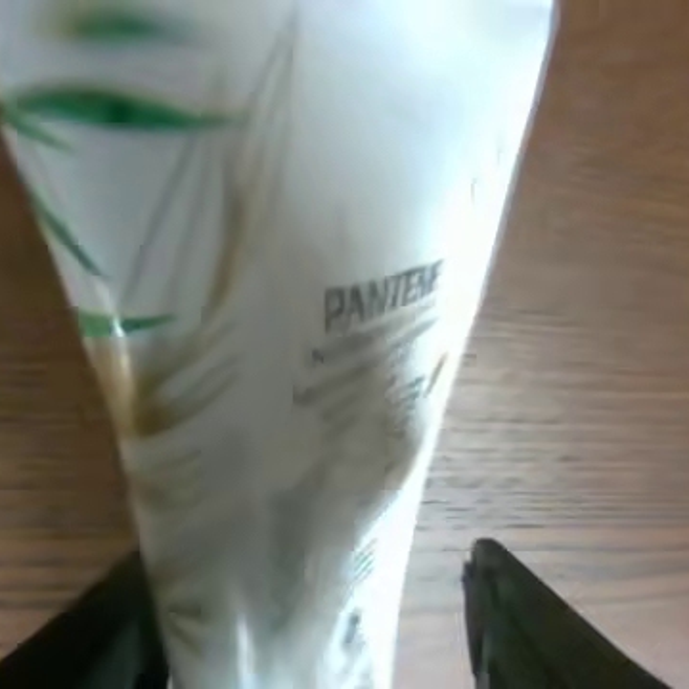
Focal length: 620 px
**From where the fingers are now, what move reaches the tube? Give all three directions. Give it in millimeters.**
left by 7, up by 61, forward by 15

